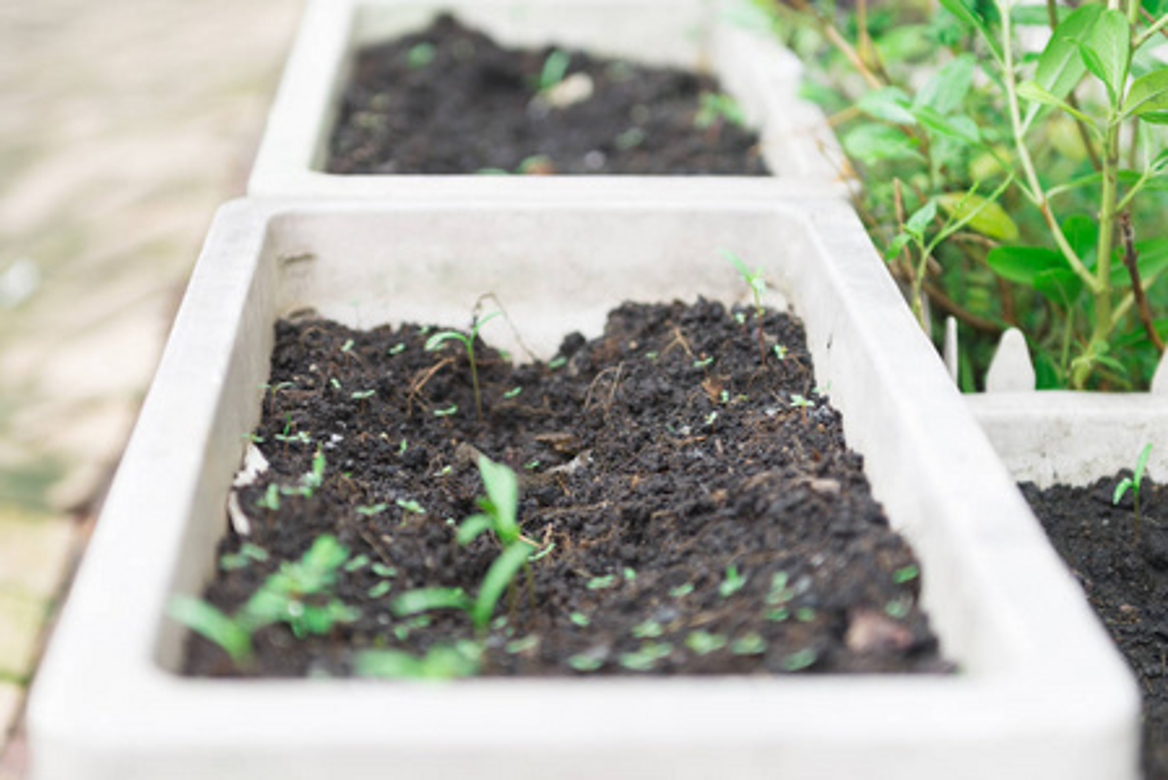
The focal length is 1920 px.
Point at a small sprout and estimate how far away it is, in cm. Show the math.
Location: (425, 664)
Edges: (357, 666), (479, 659)
Apparent size = √((479 - 357)² + (666 - 659)²) = 122 px
Real size ≈ 2.8 cm
Distance from the camera = focal length × real size / apparent size = 1920 × 2.8 / 122 = 44.1 cm
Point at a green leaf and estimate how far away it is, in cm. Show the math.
Location: (1109, 50)
Edges: (1106, 11), (1114, 105)
Apparent size = √((1114 - 1106)² + (105 - 11)²) = 94 px
Real size ≈ 2.8 cm
Distance from the camera = focal length × real size / apparent size = 1920 × 2.8 / 94 = 57.2 cm
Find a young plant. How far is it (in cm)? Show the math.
Location: (277, 604)
Edges: (196, 633), (347, 557)
Apparent size = √((347 - 196)² + (633 - 557)²) = 169 px
Real size ≈ 4.1 cm
Distance from the camera = focal length × real size / apparent size = 1920 × 4.1 / 169 = 46.6 cm
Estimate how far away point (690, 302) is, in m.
0.685
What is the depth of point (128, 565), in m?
0.459
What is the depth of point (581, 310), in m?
0.688
